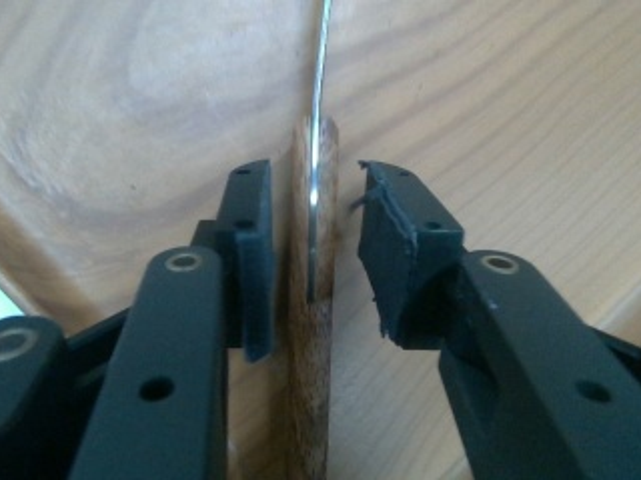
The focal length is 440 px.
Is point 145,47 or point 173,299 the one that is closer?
point 173,299

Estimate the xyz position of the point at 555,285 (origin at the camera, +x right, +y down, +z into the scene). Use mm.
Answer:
(69, 13, 133)

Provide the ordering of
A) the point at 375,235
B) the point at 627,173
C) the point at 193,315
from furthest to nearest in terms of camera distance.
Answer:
the point at 627,173
the point at 375,235
the point at 193,315

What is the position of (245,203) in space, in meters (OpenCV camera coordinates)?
(-0.014, -0.007, 0.080)

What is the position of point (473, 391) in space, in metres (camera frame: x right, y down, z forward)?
(0.024, 0.024, 0.071)

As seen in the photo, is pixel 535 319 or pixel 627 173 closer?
pixel 535 319

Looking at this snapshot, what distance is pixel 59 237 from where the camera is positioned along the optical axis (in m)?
0.096

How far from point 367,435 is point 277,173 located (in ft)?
0.245

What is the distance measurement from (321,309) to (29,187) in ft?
0.236

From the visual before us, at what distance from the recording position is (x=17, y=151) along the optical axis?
9.3 cm

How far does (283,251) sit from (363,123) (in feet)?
0.132

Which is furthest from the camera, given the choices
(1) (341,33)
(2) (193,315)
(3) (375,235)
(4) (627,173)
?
(4) (627,173)

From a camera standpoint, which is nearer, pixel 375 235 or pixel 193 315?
pixel 193 315

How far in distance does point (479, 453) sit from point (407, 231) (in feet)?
0.117

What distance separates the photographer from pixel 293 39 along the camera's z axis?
0.108 metres

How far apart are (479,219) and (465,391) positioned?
0.064 meters

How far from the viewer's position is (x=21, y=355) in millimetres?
50

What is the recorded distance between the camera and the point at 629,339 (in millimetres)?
136

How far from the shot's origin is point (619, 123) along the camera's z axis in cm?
13.5

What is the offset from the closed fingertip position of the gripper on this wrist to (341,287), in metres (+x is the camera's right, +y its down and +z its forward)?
(0.009, 0.017, 0.007)

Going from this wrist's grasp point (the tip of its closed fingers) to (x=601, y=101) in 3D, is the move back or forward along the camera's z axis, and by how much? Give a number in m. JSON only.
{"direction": "forward", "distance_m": 0.025}

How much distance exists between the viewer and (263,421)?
112 millimetres

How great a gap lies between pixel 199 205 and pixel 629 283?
0.131 metres

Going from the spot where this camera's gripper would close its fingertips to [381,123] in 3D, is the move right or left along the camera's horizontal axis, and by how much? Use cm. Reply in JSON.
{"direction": "right", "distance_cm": 1.9}

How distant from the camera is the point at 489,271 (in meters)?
0.073

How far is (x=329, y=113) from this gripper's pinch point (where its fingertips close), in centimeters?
2.9

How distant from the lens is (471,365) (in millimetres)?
74
